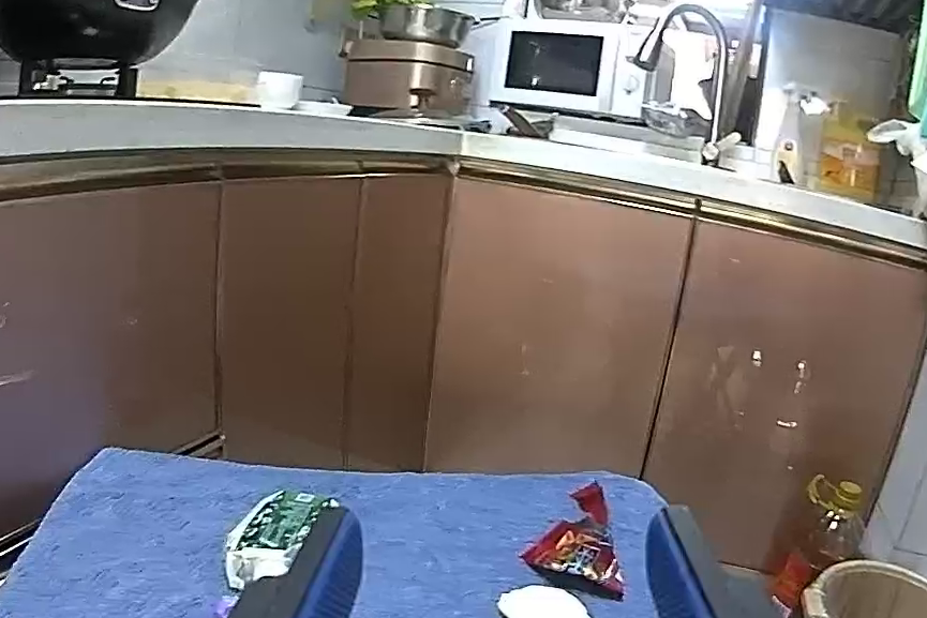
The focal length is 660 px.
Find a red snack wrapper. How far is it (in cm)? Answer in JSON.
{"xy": [577, 545], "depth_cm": 49.8}
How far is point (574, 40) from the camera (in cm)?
155.4
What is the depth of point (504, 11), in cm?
162.3
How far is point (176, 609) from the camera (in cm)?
39.8
